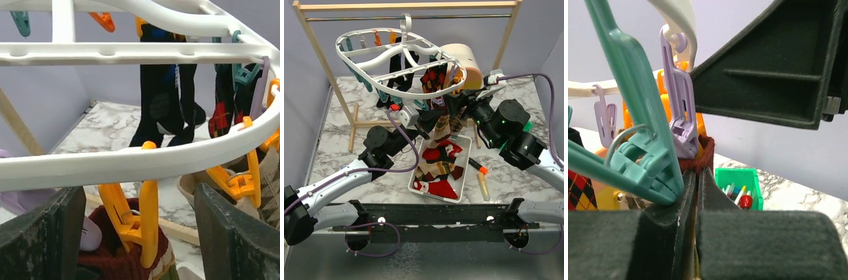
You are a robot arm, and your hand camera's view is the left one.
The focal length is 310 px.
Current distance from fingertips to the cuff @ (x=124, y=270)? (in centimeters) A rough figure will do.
6
